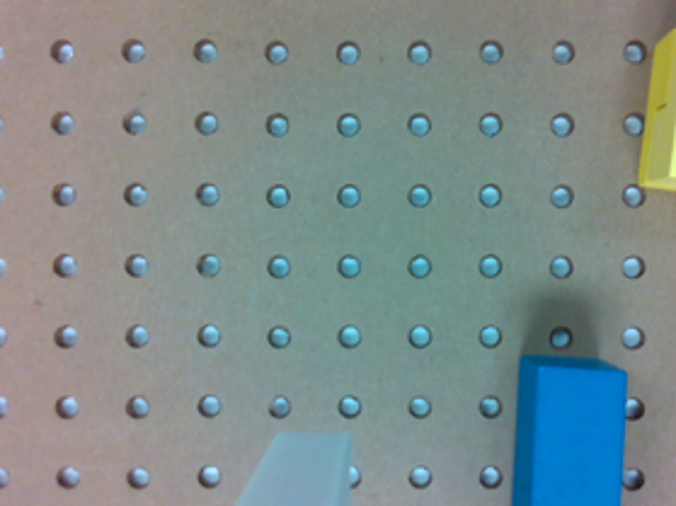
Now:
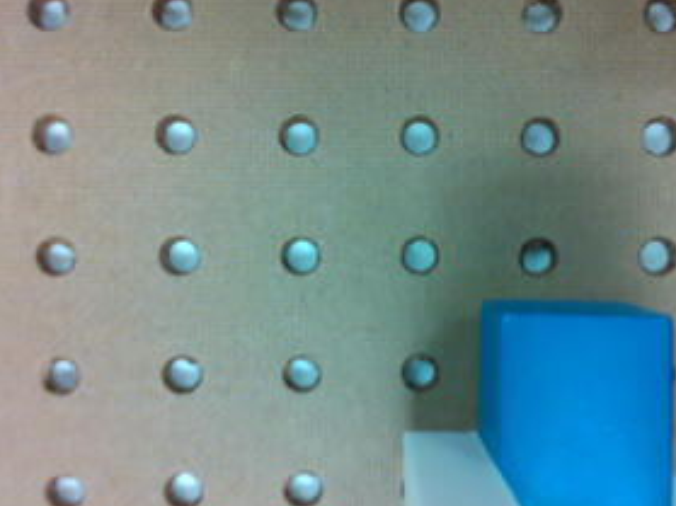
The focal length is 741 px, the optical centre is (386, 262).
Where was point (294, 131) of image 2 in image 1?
[416, 263]
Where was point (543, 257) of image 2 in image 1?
[564, 338]
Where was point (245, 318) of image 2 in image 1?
[387, 373]
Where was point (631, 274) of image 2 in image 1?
[617, 349]
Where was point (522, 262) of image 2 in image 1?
[551, 341]
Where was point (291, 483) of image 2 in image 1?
[414, 472]
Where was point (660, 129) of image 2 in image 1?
[633, 262]
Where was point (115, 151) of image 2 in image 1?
[314, 276]
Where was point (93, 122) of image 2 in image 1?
[302, 259]
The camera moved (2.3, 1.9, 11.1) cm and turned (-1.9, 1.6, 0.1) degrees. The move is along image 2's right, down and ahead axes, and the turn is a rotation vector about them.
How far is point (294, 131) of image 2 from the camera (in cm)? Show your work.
In image 1: (416, 263)
Lens distortion: small
With the camera's turn undone = (416, 263) rotated by (1.9, -1.6, -0.1) degrees = (395, 238)
Disparity in y = 238 - 131 = 107 px
Pixels from centre = 238 - 262 = -24 px
Depth = (focal length · move down - pixels from centre · move ahead) / disparity = (741 · 1.9 - (-24) · 11.1) / 107 = (1407.9 - (-266.4)) / 107 = 1674.3 / 107 = 15.6 cm
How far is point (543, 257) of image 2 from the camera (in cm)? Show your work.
In image 1: (564, 338)
Lens distortion: small
With the camera's turn undone = (564, 338) rotated by (1.9, -1.6, -0.1) degrees = (542, 313)
Disparity in y = 313 - 257 = 56 px
Pixels from centre = 313 - 262 = 51 px
Depth = (focal length · move down - pixels from centre · move ahead) / disparity = (741 · 1.9 - 51 · 11.1) / 56 = (1407.9 - 566.1) / 56 = 841.8 / 56 = 15.0 cm
